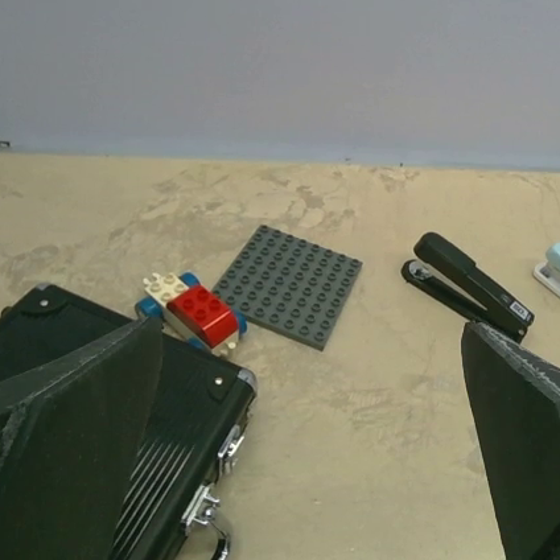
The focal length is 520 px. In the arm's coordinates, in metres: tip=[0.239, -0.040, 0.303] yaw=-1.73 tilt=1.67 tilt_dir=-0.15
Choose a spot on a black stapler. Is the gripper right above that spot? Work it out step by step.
Black stapler: pixel (470, 287)
Going straight down, the gripper lands: below the image
Gap right in the image ~ 0.191 m
Gap up in the image ~ 0.276 m
Image right, in the arm's axes = (cos(yaw), sin(yaw)) = (cos(-1.73), sin(-1.73)) = (-0.159, -0.987)
Image up, in the arm's axes = (-sin(yaw), cos(yaw)) = (0.987, -0.159)
Move = gap right * image right + gap up * image up = 0.191 * (-0.159, -0.987) + 0.276 * (0.987, -0.159) = (0.242, -0.232) m
Goal = tip + move = (0.239, -0.040) + (0.242, -0.232) = (0.481, -0.272) m
Distance to move = sqrt(0.242**2 + (-0.232)**2) = 0.335 m
Lined up (within 0.02 m)? 0.335 >= 0.02, so no
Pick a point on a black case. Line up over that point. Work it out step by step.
Black case: pixel (193, 428)
Going straight down, the gripper lands: below the image
Gap right in the image ~ -0.058 m
Gap up in the image ~ 0.087 m
Image right, in the arm's axes = (cos(yaw), sin(yaw)) = (cos(-1.73), sin(-1.73)) = (-0.159, -0.987)
Image up, in the arm's axes = (-sin(yaw), cos(yaw)) = (0.987, -0.159)
Move = gap right * image right + gap up * image up = -0.058 * (-0.159, -0.987) + 0.087 * (0.987, -0.159) = (0.095, 0.043) m
Goal = tip + move = (0.239, -0.040) + (0.095, 0.043) = (0.334, 0.003) m
Distance to move = sqrt(0.095**2 + 0.043**2) = 0.104 m
Lined up to begin with (within 0.02 m)? 0.104 >= 0.02, so no
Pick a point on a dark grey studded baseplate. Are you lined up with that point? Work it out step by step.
Dark grey studded baseplate: pixel (293, 287)
Going straight down, the gripper lands: below the image
Gap right in the image ~ 0.008 m
Gap up in the image ~ 0.277 m
Image right, in the arm's axes = (cos(yaw), sin(yaw)) = (cos(-1.73), sin(-1.73)) = (-0.159, -0.987)
Image up, in the arm's axes = (-sin(yaw), cos(yaw)) = (0.987, -0.159)
Move = gap right * image right + gap up * image up = 0.008 * (-0.159, -0.987) + 0.277 * (0.987, -0.159) = (0.272, -0.052) m
Goal = tip + move = (0.239, -0.040) + (0.272, -0.052) = (0.511, -0.092) m
Distance to move = sqrt(0.272**2 + (-0.052)**2) = 0.277 m
Lined up (within 0.02 m)? 0.277 >= 0.02, so no
